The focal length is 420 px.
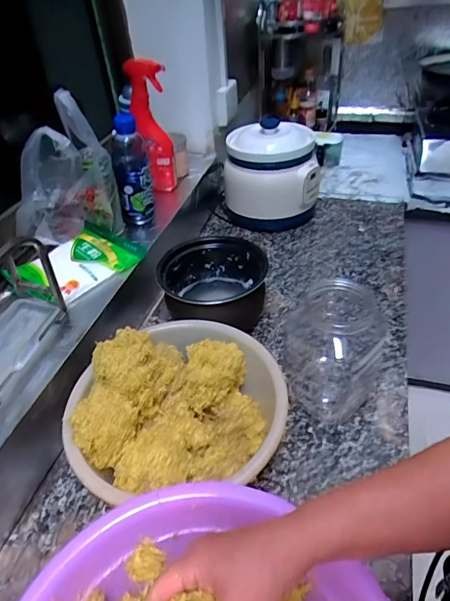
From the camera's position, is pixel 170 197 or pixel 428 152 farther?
pixel 428 152

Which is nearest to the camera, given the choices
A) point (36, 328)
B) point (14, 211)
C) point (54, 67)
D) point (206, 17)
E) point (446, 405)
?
point (36, 328)

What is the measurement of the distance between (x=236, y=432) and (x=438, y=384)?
1.18 m

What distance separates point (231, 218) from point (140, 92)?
1.179ft

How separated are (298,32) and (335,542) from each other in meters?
1.38

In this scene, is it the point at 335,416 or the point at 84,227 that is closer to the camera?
the point at 335,416

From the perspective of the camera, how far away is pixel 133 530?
445 mm

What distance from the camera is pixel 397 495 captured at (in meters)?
0.32

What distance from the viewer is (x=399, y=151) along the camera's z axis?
1.42 metres

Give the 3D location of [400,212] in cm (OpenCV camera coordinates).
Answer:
(45.3, -22.6, 108.2)

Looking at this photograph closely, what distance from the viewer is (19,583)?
1.651 ft

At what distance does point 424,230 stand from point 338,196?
244 millimetres

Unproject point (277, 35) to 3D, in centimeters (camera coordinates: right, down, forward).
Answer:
(16.3, -81.7, 129.1)

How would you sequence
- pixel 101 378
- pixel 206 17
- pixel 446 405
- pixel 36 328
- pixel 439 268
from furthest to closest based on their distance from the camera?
1. pixel 446 405
2. pixel 439 268
3. pixel 206 17
4. pixel 36 328
5. pixel 101 378

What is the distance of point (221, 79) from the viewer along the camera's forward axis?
3.395 feet

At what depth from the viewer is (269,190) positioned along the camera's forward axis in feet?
3.38

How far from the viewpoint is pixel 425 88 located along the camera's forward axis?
1288 mm

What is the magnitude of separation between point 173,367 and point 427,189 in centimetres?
92.7

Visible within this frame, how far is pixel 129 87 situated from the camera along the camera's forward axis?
2.873 ft

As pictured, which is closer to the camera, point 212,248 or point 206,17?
point 212,248

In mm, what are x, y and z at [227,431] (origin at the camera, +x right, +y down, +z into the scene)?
(3, 185, 592)

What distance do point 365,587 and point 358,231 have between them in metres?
0.80

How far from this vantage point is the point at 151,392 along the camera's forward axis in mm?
580
